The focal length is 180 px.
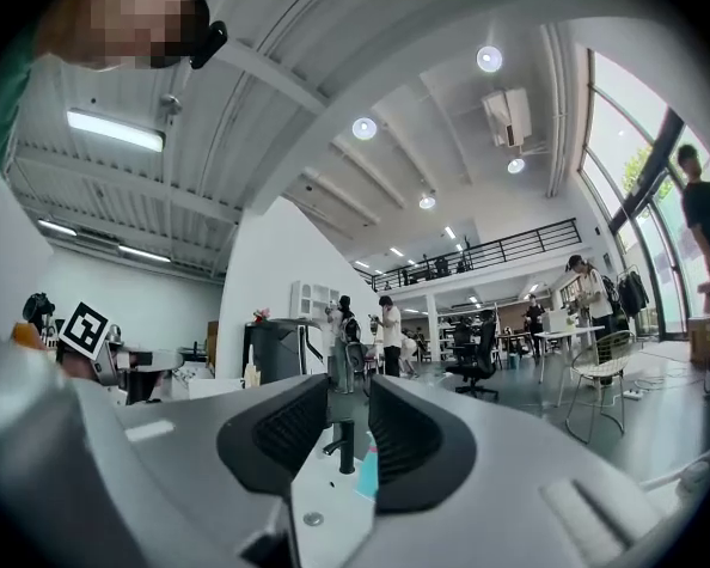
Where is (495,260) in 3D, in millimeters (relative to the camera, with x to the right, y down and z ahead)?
(4258, -723, 4700)

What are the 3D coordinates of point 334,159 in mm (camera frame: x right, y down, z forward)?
(-606, -3722, 4775)

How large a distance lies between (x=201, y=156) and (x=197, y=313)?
3.653 m

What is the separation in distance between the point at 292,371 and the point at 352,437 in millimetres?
1172

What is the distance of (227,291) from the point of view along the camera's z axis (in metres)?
1.593

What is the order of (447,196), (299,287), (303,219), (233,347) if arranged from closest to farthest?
(233,347) < (299,287) < (303,219) < (447,196)

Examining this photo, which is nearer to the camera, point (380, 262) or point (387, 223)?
point (387, 223)

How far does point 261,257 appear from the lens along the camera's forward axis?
6.368ft

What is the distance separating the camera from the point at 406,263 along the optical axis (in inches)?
369.65

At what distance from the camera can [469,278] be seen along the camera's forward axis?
487.9cm

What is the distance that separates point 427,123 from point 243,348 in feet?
19.690

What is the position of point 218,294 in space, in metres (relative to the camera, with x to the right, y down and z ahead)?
(-3.410, 0.269, 3.856)

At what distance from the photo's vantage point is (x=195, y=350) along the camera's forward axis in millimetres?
1941

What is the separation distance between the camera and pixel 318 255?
12.058 ft

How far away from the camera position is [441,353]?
4948mm

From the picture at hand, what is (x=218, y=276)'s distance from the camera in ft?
12.538

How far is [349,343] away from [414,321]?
19.074 feet

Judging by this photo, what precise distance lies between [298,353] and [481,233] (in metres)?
6.309

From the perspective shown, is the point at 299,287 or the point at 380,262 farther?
the point at 380,262

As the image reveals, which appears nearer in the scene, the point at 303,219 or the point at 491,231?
the point at 303,219

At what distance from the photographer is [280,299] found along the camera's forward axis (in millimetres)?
2853

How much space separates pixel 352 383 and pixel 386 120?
561.1 centimetres

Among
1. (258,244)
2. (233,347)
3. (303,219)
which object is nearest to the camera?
(233,347)
